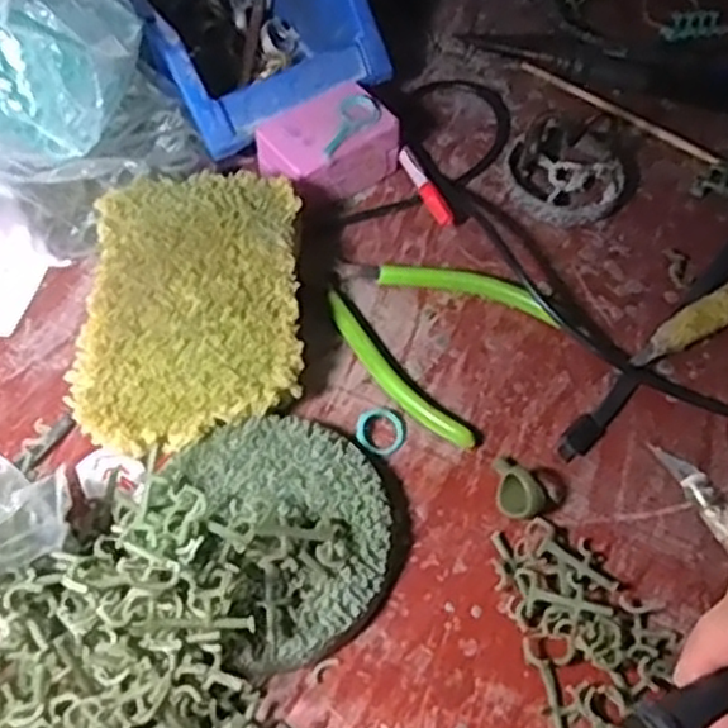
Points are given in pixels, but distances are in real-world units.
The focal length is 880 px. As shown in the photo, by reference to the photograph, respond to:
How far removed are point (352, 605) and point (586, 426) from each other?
14.0 cm

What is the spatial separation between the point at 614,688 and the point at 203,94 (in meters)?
0.345

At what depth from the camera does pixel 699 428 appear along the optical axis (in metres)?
0.418

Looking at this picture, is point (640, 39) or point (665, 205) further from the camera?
point (640, 39)

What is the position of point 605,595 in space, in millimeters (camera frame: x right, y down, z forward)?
(102, 97, 368)

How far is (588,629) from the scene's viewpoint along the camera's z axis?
35.7cm

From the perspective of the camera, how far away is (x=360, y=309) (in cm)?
45.2

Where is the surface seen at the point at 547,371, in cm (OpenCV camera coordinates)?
(9.2, 0.3, 43.4)

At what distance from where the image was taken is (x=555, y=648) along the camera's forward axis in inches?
14.04

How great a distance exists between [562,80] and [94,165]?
0.967 ft

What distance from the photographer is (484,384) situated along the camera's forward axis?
1.407 feet

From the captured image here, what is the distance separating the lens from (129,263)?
40.5cm

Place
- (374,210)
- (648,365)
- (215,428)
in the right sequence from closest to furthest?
(215,428), (648,365), (374,210)

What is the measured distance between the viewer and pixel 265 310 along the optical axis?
0.399 m

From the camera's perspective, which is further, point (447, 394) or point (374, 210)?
point (374, 210)

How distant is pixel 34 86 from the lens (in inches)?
15.99

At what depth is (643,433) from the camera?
41.6 centimetres

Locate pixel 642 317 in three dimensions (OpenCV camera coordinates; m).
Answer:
(0.146, -0.025, 0.452)

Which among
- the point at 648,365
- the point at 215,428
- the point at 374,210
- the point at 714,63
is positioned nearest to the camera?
the point at 215,428

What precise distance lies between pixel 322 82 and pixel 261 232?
12.9cm

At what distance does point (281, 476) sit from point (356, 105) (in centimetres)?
21.5

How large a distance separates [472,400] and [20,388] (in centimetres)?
21.5

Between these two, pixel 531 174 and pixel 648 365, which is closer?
pixel 648 365
